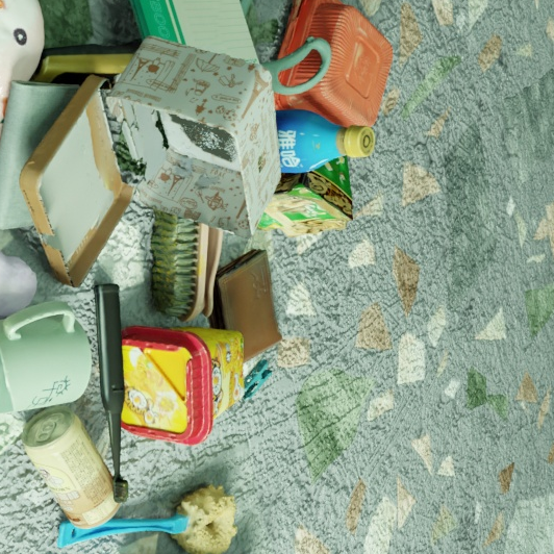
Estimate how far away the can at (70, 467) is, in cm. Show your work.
Edge pixels: (38, 412), (104, 523)
Actual span across the line of sight ≈ 12.4 cm
Apparent span = sqrt((104 - 38)^2 + (523 - 412)^2) = 129 px
Focal length ≈ 960 px
Depth = focal length * actual span / apparent span = 960 * 12.4 / 129 = 92.3 cm
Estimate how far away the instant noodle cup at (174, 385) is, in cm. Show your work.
Edge pixels: (123, 384), (245, 384)
Actual span across the line of sight ≈ 12.6 cm
Apparent span = 245 - 123 = 122 px
Depth = focal length * actual span / apparent span = 960 * 12.6 / 122 = 99.1 cm
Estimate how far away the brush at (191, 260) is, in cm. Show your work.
Edge pixels: (186, 218), (186, 321)
Actual span across the line of sight ≈ 10.9 cm
Apparent span = 321 - 218 = 103 px
Depth = focal length * actual span / apparent span = 960 * 10.9 / 103 = 101.6 cm
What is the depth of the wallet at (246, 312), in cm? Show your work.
Edge pixels: (234, 259), (251, 359)
Actual span across the line of sight ≈ 11.9 cm
Apparent span = sqrt((251 - 234)^2 + (359 - 259)^2) = 101 px
Depth = focal length * actual span / apparent span = 960 * 11.9 / 101 = 113.1 cm
